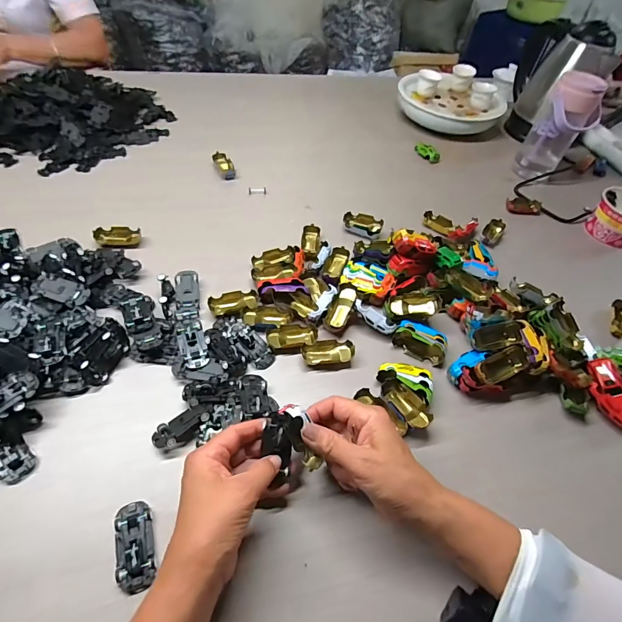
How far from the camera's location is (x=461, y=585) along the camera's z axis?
0.317 m

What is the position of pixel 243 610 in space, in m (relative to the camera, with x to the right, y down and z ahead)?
(-0.055, 0.246, 0.305)

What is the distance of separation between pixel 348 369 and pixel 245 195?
1.262 ft

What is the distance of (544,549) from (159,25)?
222.7 centimetres

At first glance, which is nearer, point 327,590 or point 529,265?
point 327,590

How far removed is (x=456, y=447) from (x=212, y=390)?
0.293 m

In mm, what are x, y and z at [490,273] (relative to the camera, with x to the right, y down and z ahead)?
(266, -56, 551)

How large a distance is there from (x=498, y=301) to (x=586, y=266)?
260mm

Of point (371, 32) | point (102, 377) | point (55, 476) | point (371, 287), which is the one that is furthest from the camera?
point (371, 32)

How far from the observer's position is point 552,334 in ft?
1.557

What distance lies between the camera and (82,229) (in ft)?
1.845

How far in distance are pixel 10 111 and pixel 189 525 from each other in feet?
2.508

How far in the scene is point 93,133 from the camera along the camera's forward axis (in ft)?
2.281

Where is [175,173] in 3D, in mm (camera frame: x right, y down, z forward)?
(-248, -251, 682)

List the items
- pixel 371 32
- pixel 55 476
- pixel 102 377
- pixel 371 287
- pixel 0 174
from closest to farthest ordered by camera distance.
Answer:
pixel 55 476 < pixel 102 377 < pixel 371 287 < pixel 0 174 < pixel 371 32

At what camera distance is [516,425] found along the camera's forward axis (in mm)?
437

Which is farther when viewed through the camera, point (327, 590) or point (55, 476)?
point (55, 476)

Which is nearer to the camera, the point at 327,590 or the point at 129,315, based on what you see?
the point at 327,590

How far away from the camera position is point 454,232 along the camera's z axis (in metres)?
0.620

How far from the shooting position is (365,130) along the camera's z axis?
2.738 feet

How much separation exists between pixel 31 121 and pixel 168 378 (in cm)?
57.5

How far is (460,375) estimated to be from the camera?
43.6 cm

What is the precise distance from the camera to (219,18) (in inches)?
71.88
